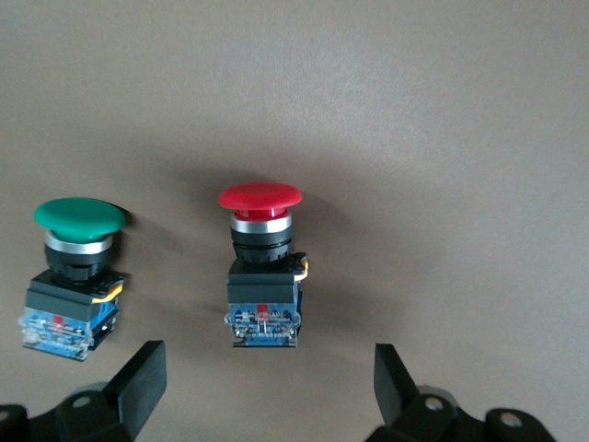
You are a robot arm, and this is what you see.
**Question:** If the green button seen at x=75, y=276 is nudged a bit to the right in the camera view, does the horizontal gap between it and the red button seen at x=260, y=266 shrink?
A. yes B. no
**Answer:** A. yes

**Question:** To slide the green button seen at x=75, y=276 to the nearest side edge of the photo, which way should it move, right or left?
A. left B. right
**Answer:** A. left

